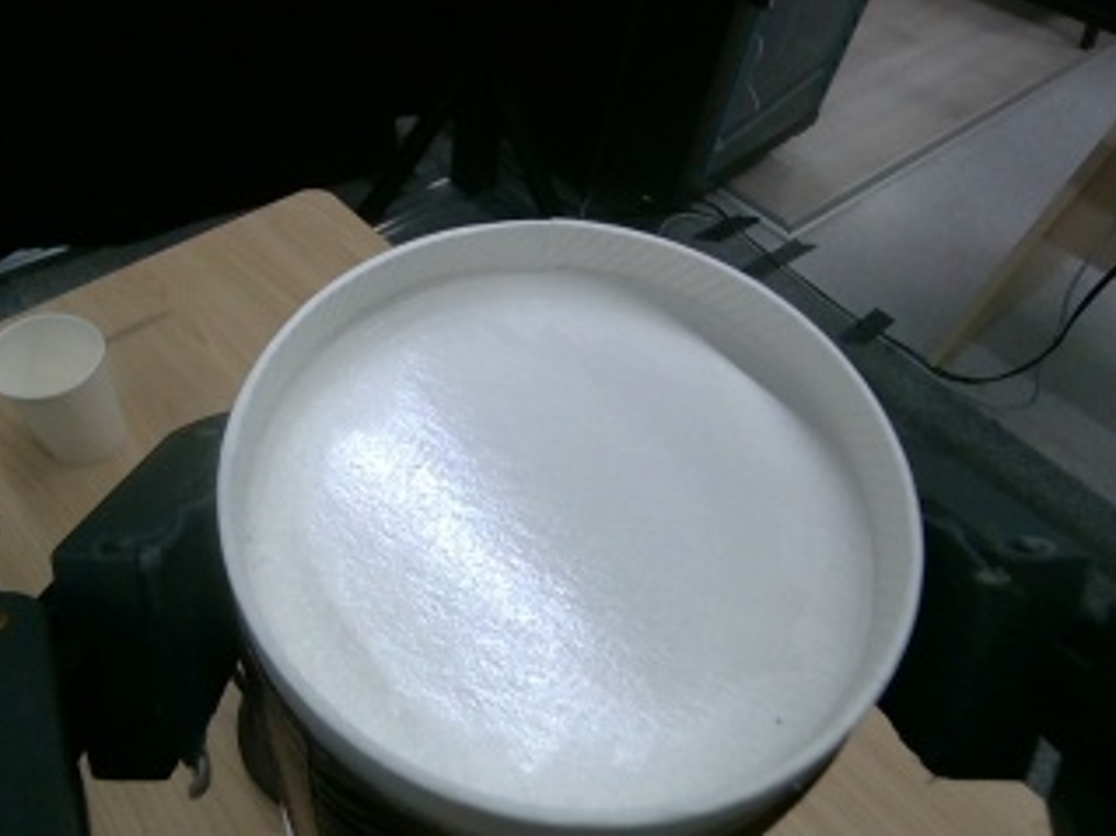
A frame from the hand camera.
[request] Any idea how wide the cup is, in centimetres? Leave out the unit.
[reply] 6.8
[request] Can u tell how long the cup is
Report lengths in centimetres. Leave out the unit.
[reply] 10.6
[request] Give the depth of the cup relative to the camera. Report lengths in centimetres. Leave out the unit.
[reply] 51.3
